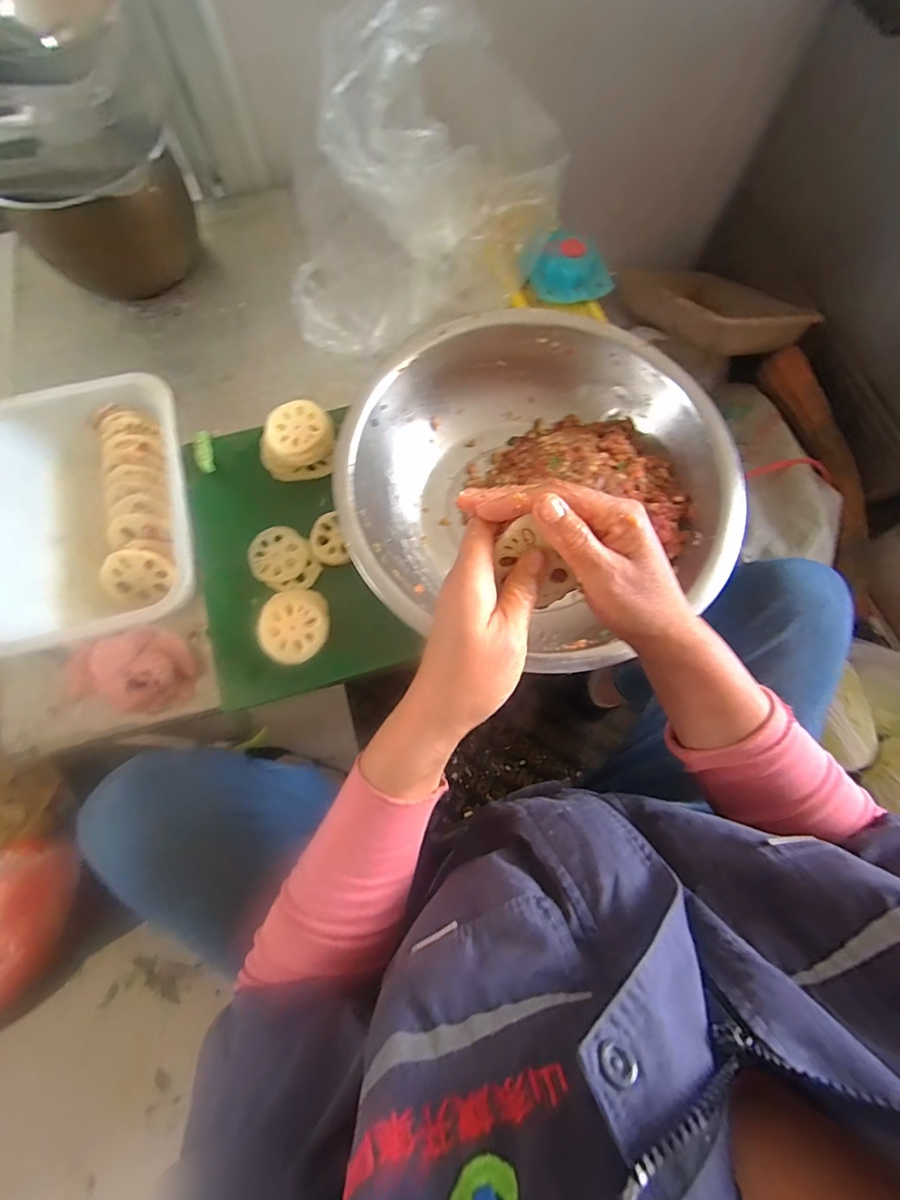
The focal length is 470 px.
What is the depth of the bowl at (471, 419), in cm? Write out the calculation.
Endpoints: (333, 489), (745, 489)
Physical size ≈ 43.3 cm
Size in pixels = 745 - 333 = 412 px
Distance from the camera = focal length · physical size / size in pixels = 470 · 43.3 / 412 = 49.4 cm
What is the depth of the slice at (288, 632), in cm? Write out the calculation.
Endpoints: (293, 588), (293, 666)
Physical size ≈ 7.9 cm
Size in pixels = 666 - 588 = 78 px
Distance from the camera = focal length · physical size / size in pixels = 470 · 7.9 / 78 = 47.6 cm
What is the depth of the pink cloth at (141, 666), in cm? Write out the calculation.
Endpoints: (68, 689), (198, 655)
Physical size ≈ 13.5 cm
Size in pixels = √((198 - 68)² + (689 - 655)²) = 134 px
Distance from the camera = focal length · physical size / size in pixels = 470 · 13.5 / 134 = 47.4 cm
